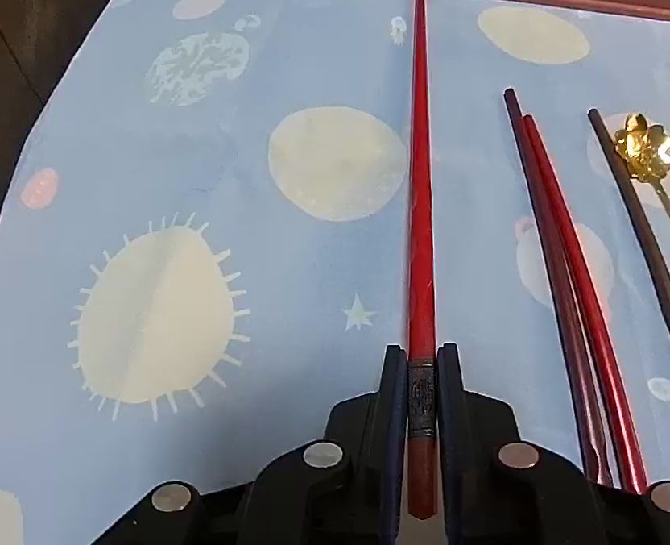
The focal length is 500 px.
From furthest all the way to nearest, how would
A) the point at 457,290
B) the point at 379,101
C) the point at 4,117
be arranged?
the point at 4,117 > the point at 379,101 > the point at 457,290

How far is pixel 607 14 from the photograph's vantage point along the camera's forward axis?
0.210 m

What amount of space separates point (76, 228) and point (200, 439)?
9.7 cm

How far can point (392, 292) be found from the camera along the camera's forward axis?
6.05 inches

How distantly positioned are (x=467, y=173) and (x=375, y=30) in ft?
0.299

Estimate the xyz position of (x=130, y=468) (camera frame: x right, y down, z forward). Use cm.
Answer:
(-6.5, 6.1, 13.7)

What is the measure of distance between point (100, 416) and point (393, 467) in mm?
110

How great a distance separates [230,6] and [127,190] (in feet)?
0.392

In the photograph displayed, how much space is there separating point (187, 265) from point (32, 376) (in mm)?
73

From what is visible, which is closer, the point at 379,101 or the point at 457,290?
the point at 457,290

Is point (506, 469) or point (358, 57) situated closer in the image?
point (506, 469)

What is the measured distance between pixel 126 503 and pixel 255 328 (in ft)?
0.233

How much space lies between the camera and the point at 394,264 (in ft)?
0.518

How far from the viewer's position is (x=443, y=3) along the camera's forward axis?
0.711 feet

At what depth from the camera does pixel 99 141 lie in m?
0.196

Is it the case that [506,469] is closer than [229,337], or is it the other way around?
[506,469]

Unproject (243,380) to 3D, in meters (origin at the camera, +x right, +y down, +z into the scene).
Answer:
(-0.028, 0.033, 0.146)

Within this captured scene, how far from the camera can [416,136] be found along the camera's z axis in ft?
0.576

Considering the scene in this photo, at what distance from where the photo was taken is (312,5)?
0.223 meters

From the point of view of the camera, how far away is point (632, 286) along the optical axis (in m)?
0.145

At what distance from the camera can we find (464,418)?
0.085 m

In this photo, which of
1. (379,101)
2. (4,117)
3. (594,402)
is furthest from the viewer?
(4,117)

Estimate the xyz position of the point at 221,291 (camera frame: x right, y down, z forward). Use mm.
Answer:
(-37, 6, 159)
